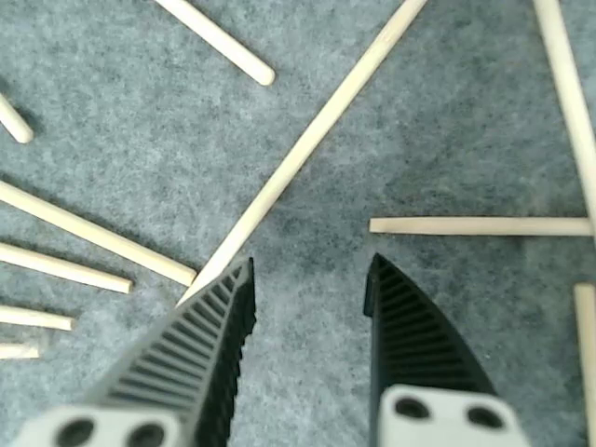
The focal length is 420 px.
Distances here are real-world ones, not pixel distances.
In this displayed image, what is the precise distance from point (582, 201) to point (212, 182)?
118 mm

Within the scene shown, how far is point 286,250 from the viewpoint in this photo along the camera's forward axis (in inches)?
5.54

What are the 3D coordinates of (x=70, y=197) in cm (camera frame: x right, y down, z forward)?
(-7.7, -0.9, 14.4)

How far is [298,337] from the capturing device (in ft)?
0.474

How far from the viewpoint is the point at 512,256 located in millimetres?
136

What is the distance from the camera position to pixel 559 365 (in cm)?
13.9

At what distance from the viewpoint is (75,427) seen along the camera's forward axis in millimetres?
70

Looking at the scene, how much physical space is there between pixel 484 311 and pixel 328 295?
51 mm

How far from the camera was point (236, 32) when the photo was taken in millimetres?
133

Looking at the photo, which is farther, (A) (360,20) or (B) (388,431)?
(A) (360,20)

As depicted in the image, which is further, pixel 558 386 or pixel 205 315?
pixel 558 386

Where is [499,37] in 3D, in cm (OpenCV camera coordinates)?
(6.1, -5.7, 12.7)

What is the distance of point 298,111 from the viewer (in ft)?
0.443

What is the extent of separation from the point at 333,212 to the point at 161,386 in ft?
0.251

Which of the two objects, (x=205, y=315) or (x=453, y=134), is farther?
(x=453, y=134)

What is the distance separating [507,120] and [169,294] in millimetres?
124

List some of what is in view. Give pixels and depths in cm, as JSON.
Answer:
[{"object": "chopstick", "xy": [306, 150], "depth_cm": 13.3}]

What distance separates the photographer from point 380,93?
132mm
